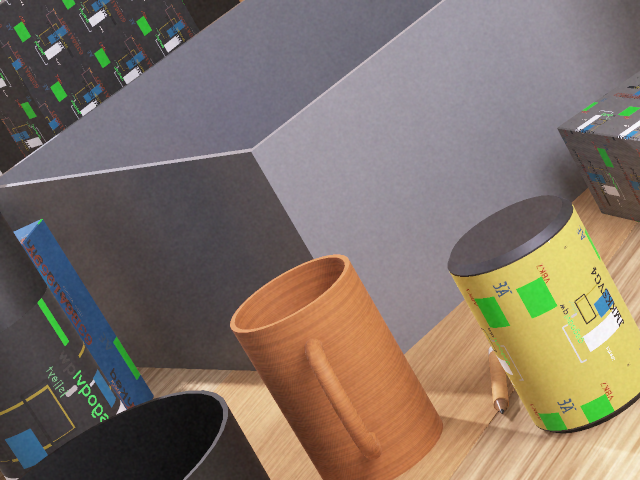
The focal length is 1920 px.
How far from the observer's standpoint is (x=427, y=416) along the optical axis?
1099 millimetres

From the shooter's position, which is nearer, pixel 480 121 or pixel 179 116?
pixel 480 121

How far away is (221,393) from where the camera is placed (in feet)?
4.428

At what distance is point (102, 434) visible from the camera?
44.16 inches

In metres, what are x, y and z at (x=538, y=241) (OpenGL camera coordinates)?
(0.112, -0.001, -0.985)

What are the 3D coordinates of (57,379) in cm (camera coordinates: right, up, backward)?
(-16.2, -8.6, -118.7)

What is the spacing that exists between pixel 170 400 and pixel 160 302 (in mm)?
301

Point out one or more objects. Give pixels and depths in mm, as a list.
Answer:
- pen (498, 383): 1106 mm

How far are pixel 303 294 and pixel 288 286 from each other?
0.40 inches

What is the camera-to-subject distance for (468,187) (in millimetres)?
1277

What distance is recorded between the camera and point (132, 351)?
4.872 feet

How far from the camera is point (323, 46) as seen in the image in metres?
1.697

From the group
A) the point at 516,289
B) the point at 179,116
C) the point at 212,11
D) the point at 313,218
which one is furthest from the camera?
the point at 212,11

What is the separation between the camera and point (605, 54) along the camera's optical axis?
1352 mm

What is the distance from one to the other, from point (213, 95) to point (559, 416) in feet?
2.247

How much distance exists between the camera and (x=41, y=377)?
1.182 m

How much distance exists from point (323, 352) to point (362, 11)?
0.733 meters

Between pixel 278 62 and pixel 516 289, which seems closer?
pixel 516 289
